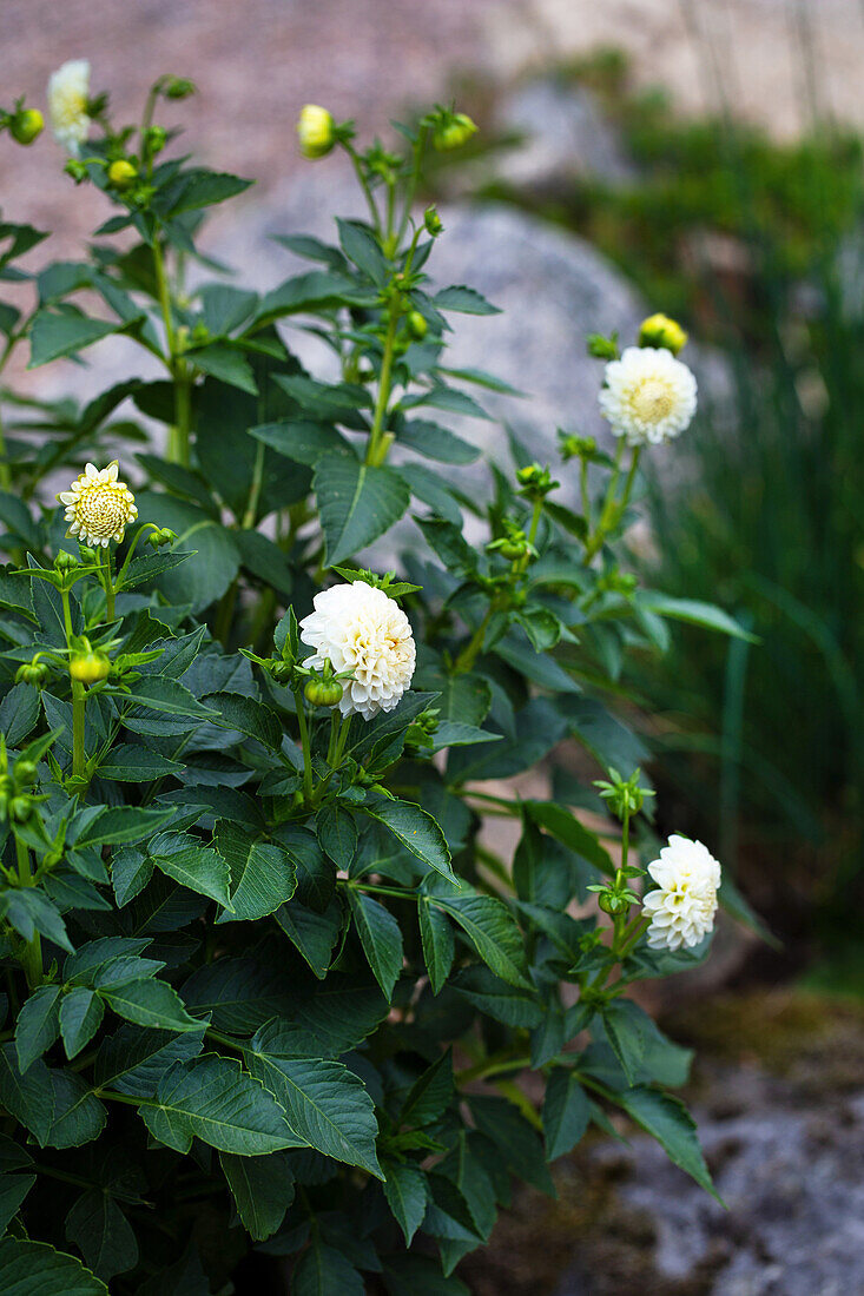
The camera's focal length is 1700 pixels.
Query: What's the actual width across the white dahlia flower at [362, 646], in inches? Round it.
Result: 2 in.
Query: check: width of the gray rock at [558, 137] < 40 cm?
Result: Yep.
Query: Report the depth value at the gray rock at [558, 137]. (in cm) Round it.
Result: 272 cm.
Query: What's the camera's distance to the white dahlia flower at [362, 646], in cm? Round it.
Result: 70 cm.
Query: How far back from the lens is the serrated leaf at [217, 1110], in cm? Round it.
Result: 68 cm.
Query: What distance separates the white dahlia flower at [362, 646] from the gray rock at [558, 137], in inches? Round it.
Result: 86 in.
